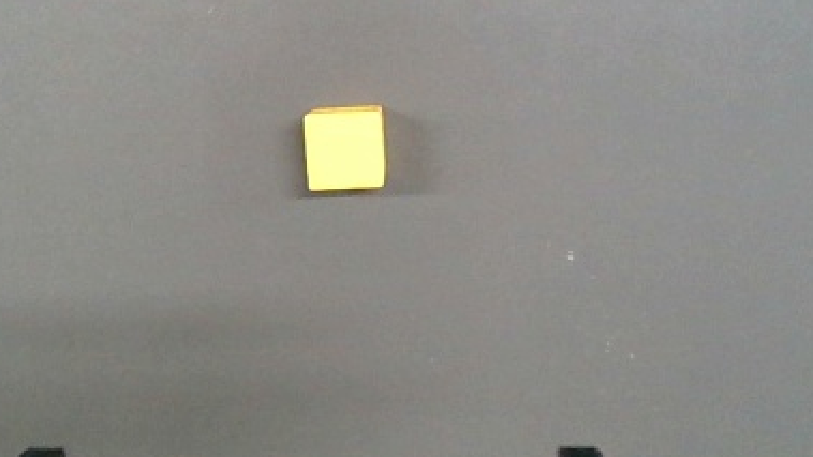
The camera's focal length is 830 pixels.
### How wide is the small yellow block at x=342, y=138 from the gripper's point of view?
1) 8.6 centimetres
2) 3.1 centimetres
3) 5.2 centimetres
3)

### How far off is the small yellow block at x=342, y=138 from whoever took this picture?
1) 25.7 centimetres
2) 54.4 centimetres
2)

